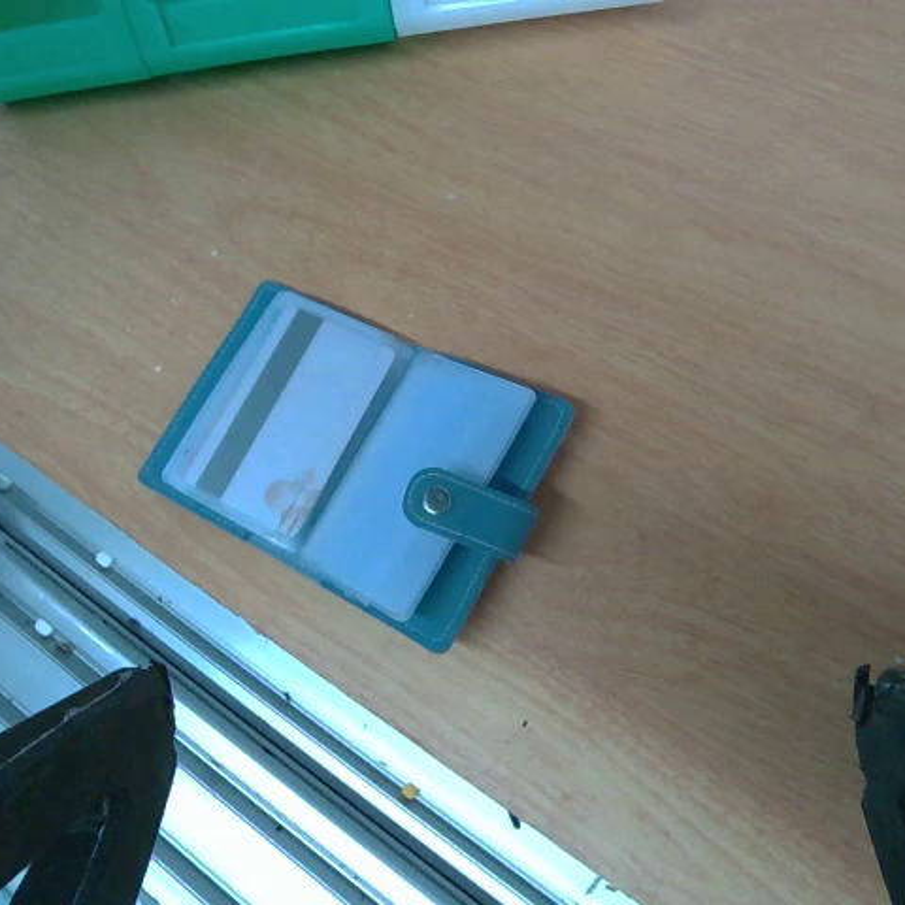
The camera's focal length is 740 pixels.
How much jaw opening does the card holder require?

~9.9 centimeters

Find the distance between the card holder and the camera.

~28.6 centimeters

